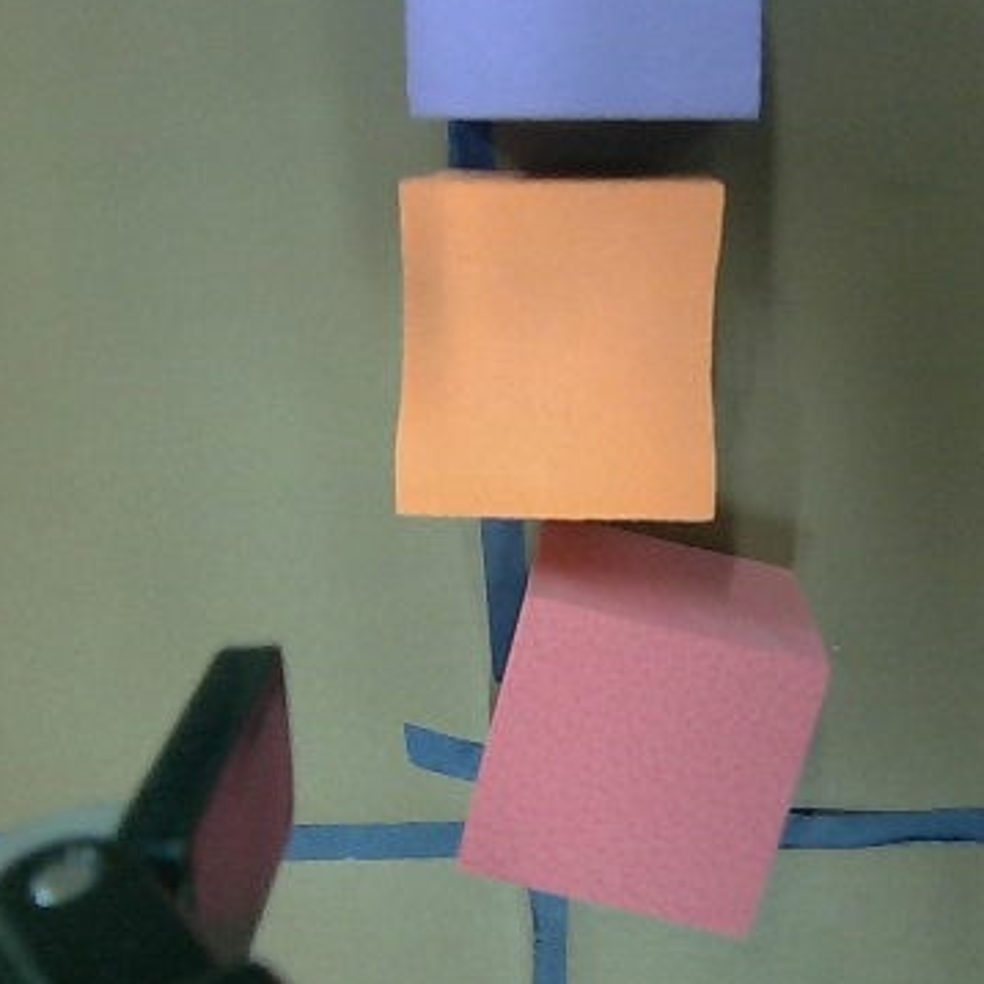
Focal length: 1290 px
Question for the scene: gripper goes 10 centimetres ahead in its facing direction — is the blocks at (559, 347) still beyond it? Nope
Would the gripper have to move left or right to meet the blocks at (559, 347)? Left
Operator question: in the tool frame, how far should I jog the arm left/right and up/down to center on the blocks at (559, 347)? 1.7 centimetres to the left, then 2.6 centimetres up
